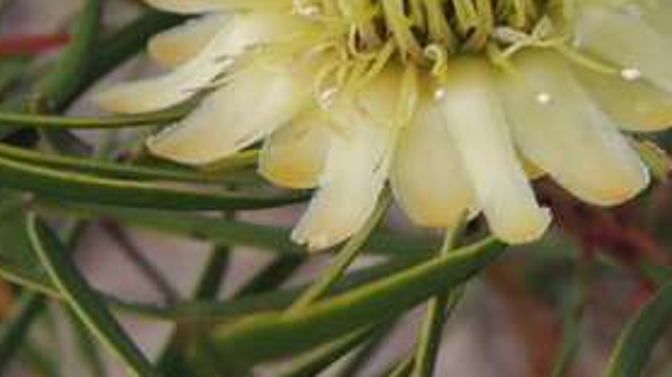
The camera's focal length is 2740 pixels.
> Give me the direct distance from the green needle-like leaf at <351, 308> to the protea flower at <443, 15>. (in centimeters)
3.3 centimeters
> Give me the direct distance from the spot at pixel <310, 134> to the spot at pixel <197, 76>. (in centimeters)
1.1 centimeters
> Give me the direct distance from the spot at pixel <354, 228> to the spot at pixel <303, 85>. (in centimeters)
1.4 centimeters
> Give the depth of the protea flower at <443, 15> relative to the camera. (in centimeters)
17.7 centimeters
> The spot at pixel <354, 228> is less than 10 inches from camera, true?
yes
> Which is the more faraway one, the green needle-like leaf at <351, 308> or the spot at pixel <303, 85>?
the spot at pixel <303, 85>
